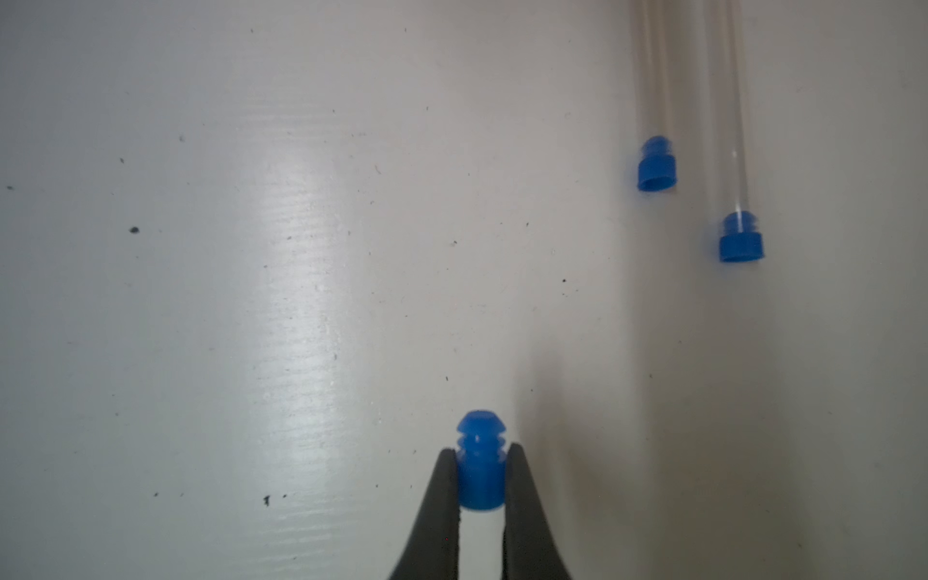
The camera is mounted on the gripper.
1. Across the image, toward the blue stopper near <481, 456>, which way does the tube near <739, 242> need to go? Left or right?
Left
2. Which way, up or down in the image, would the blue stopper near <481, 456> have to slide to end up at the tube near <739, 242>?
Up
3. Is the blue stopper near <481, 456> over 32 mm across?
No
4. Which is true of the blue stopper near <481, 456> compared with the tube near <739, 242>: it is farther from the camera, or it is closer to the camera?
Closer
